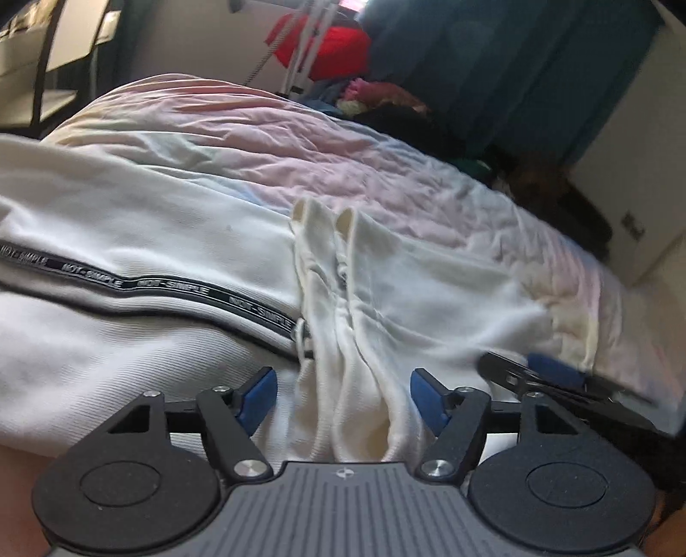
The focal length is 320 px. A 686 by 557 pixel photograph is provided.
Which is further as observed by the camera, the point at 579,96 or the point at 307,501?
the point at 579,96

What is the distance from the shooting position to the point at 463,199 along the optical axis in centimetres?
56.9

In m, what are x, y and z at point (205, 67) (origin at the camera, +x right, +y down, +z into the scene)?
(-0.698, -1.142, 1.158)

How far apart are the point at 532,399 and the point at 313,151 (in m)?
0.44

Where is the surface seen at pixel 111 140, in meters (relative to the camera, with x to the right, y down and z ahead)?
(-0.268, -0.180, 0.258)

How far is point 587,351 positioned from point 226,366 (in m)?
0.56

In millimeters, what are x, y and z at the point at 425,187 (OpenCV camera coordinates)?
(137, -193, 521)

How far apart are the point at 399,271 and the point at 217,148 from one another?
10.33 inches

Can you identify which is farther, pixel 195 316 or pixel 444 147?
pixel 444 147

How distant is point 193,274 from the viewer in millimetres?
177

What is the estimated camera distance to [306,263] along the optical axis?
0.695 feet

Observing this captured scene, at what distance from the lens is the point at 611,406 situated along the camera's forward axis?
0.438 ft

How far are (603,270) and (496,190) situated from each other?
626mm

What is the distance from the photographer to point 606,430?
11.5cm

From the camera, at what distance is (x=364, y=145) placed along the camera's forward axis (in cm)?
51.8

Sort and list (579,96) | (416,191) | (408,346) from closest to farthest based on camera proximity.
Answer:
(408,346) < (416,191) < (579,96)

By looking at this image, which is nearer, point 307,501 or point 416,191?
point 307,501

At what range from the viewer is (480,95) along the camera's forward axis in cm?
131.5

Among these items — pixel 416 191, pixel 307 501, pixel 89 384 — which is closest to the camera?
pixel 307 501

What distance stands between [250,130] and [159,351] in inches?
13.93

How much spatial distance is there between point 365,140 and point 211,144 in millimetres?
293

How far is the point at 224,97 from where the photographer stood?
15.67 inches

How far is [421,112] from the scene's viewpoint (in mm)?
1141
